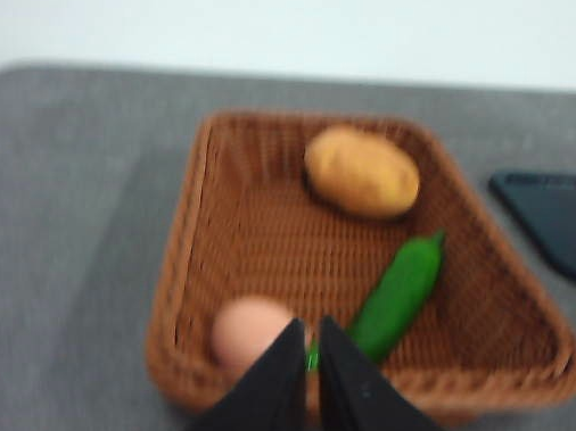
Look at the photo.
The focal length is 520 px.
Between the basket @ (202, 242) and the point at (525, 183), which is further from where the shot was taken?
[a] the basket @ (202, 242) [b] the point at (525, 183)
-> b
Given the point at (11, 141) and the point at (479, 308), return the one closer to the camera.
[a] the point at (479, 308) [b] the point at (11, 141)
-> a
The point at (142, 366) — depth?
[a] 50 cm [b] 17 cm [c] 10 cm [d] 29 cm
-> d
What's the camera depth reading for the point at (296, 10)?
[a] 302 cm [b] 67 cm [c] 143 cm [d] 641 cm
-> b
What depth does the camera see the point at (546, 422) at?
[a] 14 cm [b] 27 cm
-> b
